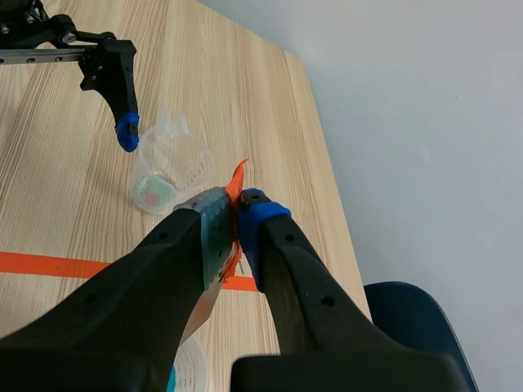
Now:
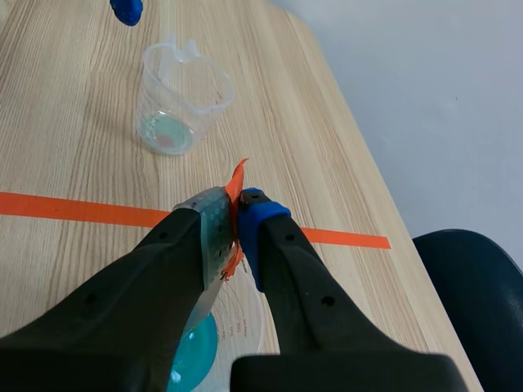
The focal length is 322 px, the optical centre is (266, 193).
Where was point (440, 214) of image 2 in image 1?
[411, 246]
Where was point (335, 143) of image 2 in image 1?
[308, 192]
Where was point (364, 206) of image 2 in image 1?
[325, 255]
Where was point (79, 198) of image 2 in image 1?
[77, 256]
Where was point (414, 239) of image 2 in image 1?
[365, 286]
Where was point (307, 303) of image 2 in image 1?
on the gripper
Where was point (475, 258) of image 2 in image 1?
[414, 311]
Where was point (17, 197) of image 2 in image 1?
[27, 257]
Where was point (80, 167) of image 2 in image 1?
[79, 228]
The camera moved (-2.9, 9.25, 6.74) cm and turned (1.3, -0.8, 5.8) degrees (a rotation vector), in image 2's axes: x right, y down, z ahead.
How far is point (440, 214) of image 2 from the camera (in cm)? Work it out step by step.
Same point in image 1: (411, 246)
Lens distortion: small
Corrected for the turn = (411, 246) rotated by (-1.3, 0.8, -5.8) degrees = (422, 239)
Disparity in y = 239 - 214 = 25 px
Pixels from centre = 239 - 193 = 46 px
Depth = (focal length * move down - pixels from centre * move ahead) / disparity = (322 * 9.25 - 46 * 6.74) / 25 = (2978.5 - 310.04) / 25 = 2668.46 / 25 = 106.7 cm
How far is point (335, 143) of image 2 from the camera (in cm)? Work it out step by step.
Same point in image 1: (308, 192)
Lens distortion: small
Corrected for the turn = (308, 192) rotated by (-1.3, 0.8, -5.8) degrees = (313, 195)
Disparity in y = 195 - 143 = 52 px
Pixels from centre = 195 - 193 = 2 px
Depth = (focal length * move down - pixels from centre * move ahead) / disparity = (322 * 9.25 - 2 * 6.74) / 52 = (2978.5 - 13.48) / 52 = 2965.02 / 52 = 57.0 cm
